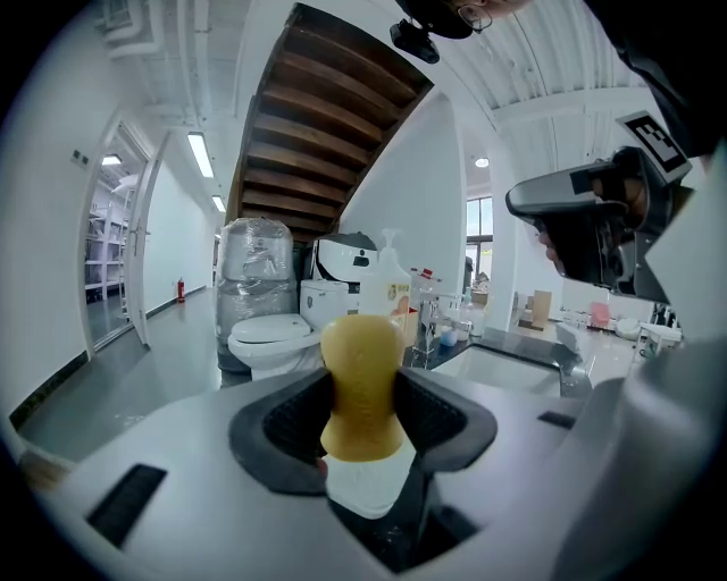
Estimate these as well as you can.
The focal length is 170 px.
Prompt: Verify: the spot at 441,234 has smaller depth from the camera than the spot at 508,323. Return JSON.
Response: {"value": true}

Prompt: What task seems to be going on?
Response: Handling a bar of soap with a gripper

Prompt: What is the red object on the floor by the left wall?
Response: A fire extinguisher

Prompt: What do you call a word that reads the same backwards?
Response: A palindrome

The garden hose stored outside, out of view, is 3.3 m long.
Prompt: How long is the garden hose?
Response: The garden hose is 3.3 m long.

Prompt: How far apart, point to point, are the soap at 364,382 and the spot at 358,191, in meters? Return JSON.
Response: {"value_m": 2.28}

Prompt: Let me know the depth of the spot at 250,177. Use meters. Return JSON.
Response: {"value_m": 1.34}

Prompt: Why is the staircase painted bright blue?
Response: The staircase isn't blue; it is dark brown.

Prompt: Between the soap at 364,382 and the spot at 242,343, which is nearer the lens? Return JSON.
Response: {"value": "soap at 364,382"}

